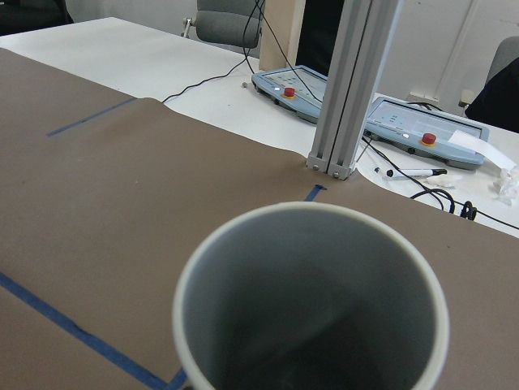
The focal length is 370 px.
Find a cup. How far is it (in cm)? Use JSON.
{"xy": [303, 296], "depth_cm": 14.5}
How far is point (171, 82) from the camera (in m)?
1.064
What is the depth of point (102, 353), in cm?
31.6
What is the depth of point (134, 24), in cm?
147.4
